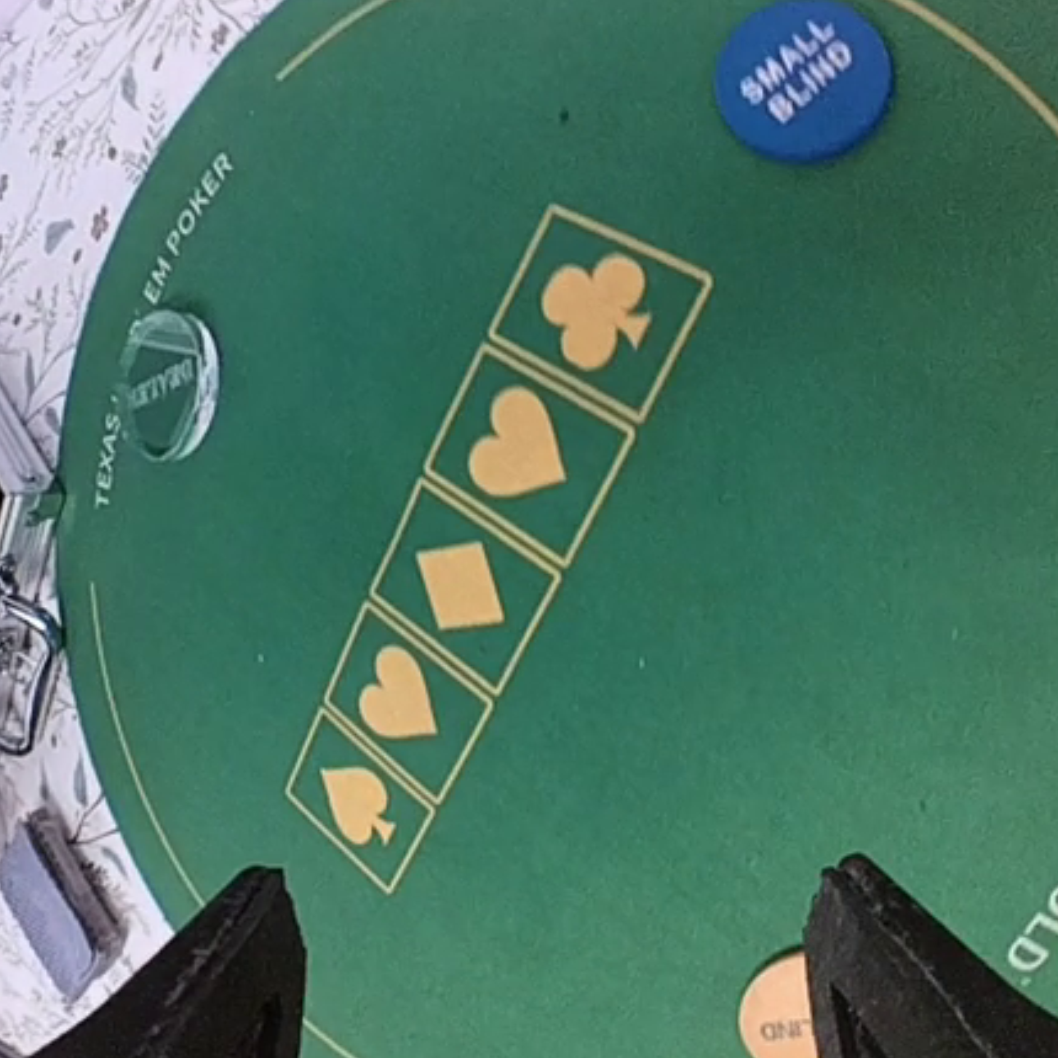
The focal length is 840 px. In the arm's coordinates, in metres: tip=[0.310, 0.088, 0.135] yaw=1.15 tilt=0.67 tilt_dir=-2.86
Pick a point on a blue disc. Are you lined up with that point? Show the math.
Blue disc: at (803, 79)
Spot straight below the gripper: (772, 705)
Gap right in the picture: about 0.019 m
Gap up in the picture: about 0.161 m
Picture right, in the arm's axes = (cos(yaw), sin(yaw)) = (cos(1.15), sin(1.15)) = (0.408, 0.913)
Picture up, in the arm's axes = (-sin(yaw), cos(yaw)) = (-0.913, 0.408)
Move = gap right * picture right + gap up * picture up = 0.019 * (0.408, 0.913) + 0.161 * (-0.913, 0.408) = (-0.139, 0.083) m
Goal = tip + move = (0.310, 0.088) + (-0.139, 0.083) = (0.171, 0.171) m
Length of the move = sqrt((-0.139)^2 + 0.083^2) = 0.162 m
Lined up (within 0.02 m)? 0.162 >= 0.02, so no
